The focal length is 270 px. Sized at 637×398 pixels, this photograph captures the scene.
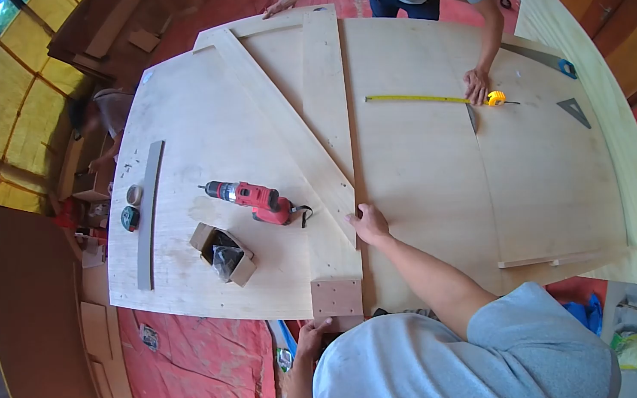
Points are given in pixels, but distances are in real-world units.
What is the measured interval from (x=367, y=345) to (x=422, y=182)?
1.834 ft

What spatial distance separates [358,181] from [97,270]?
2.360 metres

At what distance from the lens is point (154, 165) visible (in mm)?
925

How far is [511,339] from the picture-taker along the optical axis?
0.658 ft

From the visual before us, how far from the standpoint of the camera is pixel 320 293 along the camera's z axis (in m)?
0.710

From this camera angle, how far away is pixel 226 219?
0.843 metres

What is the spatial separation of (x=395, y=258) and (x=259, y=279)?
0.441m

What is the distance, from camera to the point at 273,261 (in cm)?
78.7

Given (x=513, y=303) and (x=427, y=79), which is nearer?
(x=513, y=303)

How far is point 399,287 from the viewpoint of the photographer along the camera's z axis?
719mm

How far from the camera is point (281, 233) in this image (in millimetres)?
798

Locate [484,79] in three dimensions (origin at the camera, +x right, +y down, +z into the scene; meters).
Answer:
(0.648, -0.500, 0.828)

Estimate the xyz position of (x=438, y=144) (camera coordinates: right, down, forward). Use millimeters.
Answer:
(398, -192, 813)

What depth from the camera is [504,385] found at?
0.491 ft

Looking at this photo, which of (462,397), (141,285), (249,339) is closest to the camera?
(462,397)

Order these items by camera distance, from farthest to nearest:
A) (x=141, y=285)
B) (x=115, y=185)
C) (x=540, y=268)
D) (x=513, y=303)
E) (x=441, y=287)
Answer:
1. (x=115, y=185)
2. (x=141, y=285)
3. (x=540, y=268)
4. (x=441, y=287)
5. (x=513, y=303)

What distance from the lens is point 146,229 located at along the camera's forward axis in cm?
86.4

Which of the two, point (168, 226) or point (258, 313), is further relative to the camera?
point (168, 226)

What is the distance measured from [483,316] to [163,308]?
3.198 feet

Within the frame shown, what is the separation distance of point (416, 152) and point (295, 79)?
519 mm

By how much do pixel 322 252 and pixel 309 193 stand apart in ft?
0.596

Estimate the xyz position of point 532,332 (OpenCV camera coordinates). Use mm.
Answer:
(223, 136, 181)

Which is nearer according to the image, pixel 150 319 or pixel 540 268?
pixel 540 268
